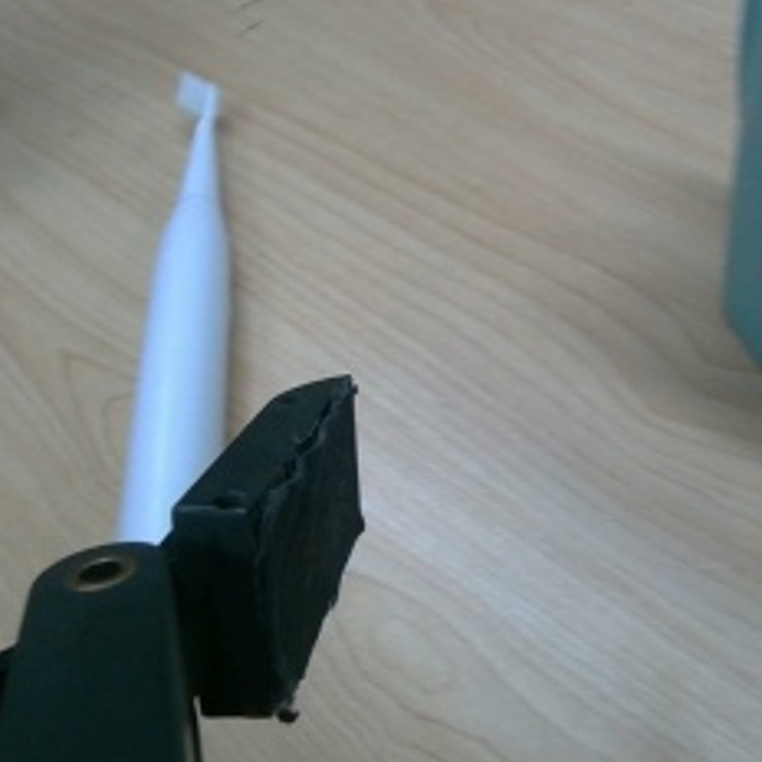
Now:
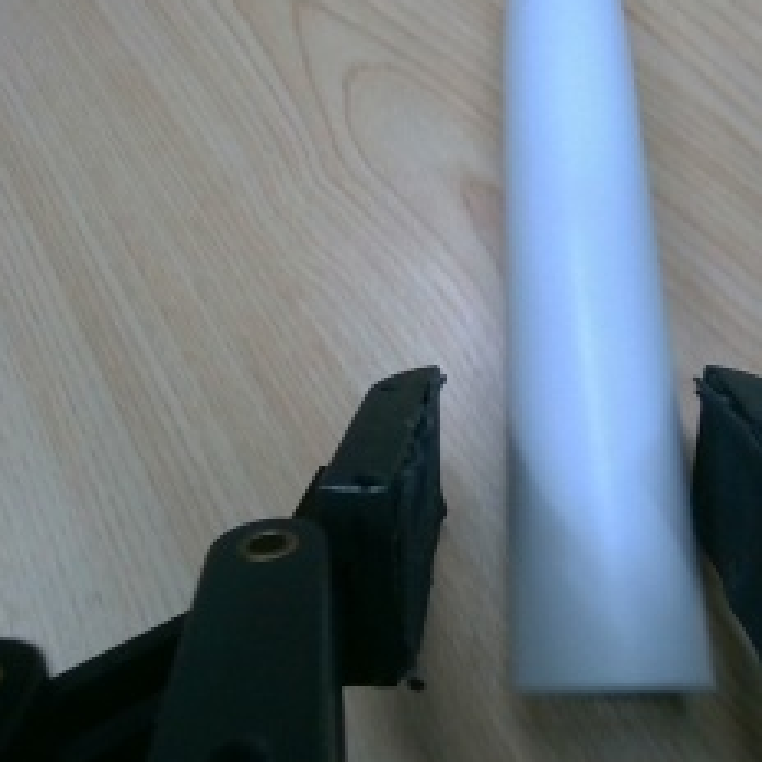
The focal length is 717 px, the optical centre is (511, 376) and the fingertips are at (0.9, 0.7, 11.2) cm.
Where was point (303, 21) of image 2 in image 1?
[71, 371]
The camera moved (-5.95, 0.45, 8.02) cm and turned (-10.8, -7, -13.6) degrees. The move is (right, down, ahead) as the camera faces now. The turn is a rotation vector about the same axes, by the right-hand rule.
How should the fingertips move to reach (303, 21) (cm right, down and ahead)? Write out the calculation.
Match in image 1: (71, 371)
Lens distortion: small
Corrected for the turn = (71, 371) rotated by (10.8, 7, 13.6) degrees = (200, 149)
Shift in y = 149 - 21 = 128 px
Pixels from centre = 149 - 376 = -227 px
Depth = (focal length * move down - pixels from centre * move ahead) / shift = (717 * 0.45 - (-227) * 8.02) / 128 = (322.65 - (-1820.54)) / 128 = 2143.19 / 128 = 16.7 cm
Right of the camera = (x - centre x) * depth / focal length = (303 - 511) * 16.7 / 717 = -4.8 cm
Down from the camera = (y - centre y) * depth / focal length = (21 - 376) * 16.7 / 717 = -8.3 cm
Offset = (right, down, depth) - fingertips = (-4.8, -8.3, 16.7) - (0.9, 0.7, 11.2) = (-5.7, -9.0, 5.5) cm
Between the fingers? no
